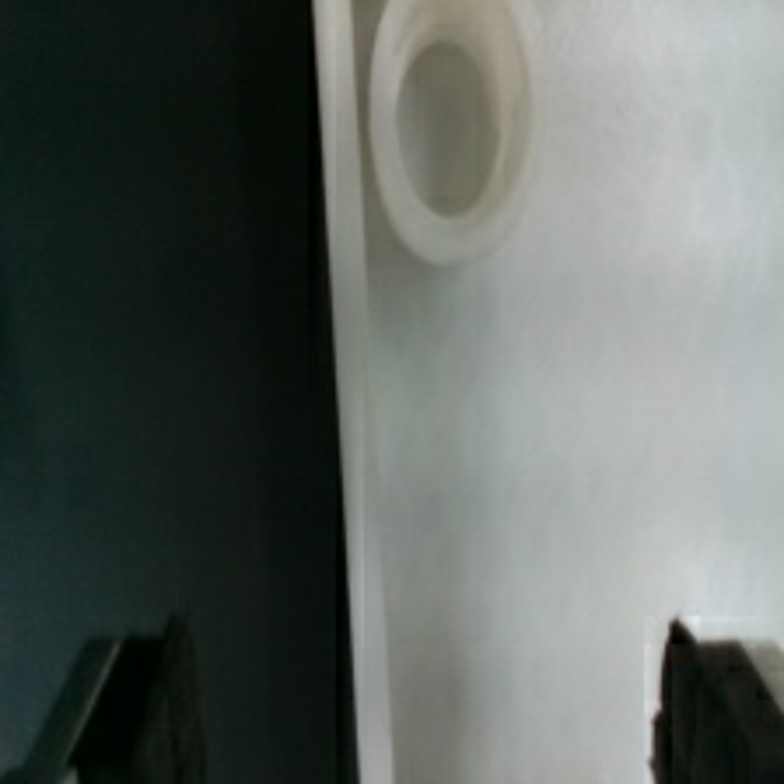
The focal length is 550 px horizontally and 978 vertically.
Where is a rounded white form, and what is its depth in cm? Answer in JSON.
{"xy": [495, 43], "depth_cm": 10.8}
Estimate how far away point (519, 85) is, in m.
0.106
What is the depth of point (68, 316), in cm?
12.9
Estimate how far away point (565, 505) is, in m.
0.134
